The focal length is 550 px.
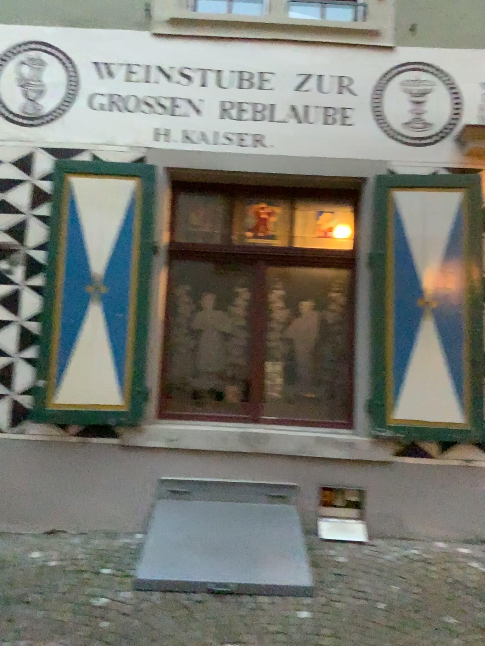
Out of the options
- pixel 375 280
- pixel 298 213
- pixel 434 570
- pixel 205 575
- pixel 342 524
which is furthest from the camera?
pixel 298 213

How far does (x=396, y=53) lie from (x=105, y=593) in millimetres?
4209

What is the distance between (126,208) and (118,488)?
2006 millimetres

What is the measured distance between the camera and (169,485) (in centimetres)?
385

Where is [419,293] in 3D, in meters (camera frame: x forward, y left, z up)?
(3.90, -1.25, 0.21)

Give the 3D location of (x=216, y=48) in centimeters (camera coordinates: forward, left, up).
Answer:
(424, 20, 213)

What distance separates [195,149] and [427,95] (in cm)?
181

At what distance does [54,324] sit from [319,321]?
1962 millimetres

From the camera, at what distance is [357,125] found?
13.7ft

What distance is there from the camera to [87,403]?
3.85 meters

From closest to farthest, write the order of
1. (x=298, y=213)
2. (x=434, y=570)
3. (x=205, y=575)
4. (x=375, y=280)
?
(x=205, y=575) < (x=434, y=570) < (x=375, y=280) < (x=298, y=213)

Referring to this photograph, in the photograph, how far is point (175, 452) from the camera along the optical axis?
3.88m

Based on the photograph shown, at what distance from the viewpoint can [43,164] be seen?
4.12 m

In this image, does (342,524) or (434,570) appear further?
(342,524)

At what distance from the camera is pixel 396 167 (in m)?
4.12

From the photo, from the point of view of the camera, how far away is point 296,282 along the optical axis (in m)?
4.27

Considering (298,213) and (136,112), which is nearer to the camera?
(136,112)

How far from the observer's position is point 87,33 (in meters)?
4.26

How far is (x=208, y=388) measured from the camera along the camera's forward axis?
4176 millimetres

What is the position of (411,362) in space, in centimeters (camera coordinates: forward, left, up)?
(384, -118, -27)

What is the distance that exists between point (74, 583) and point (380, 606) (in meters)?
1.66

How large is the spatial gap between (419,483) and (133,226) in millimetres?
2717
